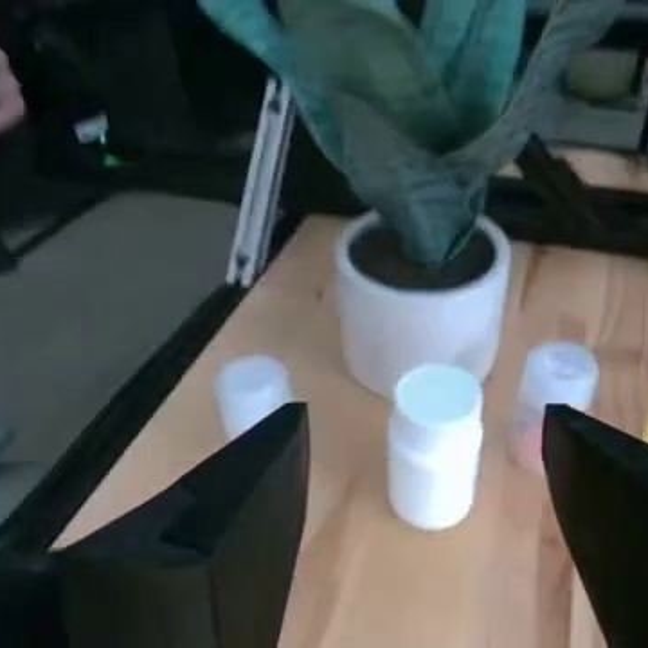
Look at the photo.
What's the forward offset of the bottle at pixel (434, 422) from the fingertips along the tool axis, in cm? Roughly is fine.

10

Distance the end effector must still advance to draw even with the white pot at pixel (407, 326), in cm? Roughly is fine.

18

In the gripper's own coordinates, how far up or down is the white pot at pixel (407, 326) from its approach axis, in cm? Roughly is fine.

down by 5

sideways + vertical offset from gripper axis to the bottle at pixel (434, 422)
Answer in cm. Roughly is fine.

right by 1 / down by 6

